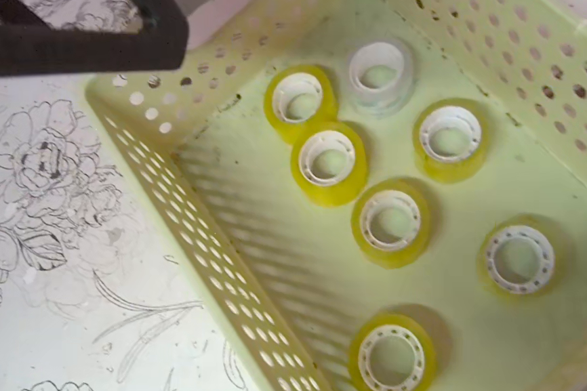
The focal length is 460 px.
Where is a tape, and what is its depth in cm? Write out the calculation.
Position in the image: (328, 158)
Endpoints: (312, 129), (348, 201)
Size in pixels = sqrt((348 - 312)^2 + (201 - 129)^2) = 80 px
True size ≈ 5.1 cm
Depth = focal length * true size / size in pixels = 460 * 5.1 / 80 = 29.3 cm
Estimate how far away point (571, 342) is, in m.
0.252
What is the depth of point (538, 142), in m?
0.284
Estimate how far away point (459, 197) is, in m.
0.285
